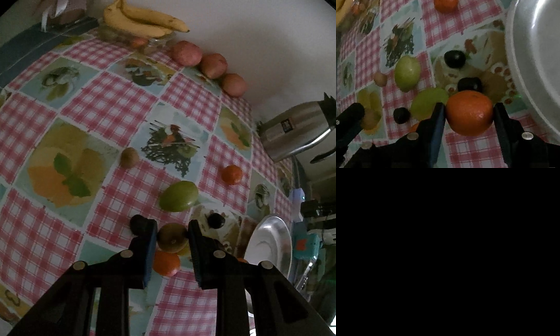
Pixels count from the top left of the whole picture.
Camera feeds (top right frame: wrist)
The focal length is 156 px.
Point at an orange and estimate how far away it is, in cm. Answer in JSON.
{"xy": [469, 113], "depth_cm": 10.8}
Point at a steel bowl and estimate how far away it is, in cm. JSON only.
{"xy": [522, 70], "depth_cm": 13.9}
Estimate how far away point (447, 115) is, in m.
0.116
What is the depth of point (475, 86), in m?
0.165
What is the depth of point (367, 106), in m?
0.274
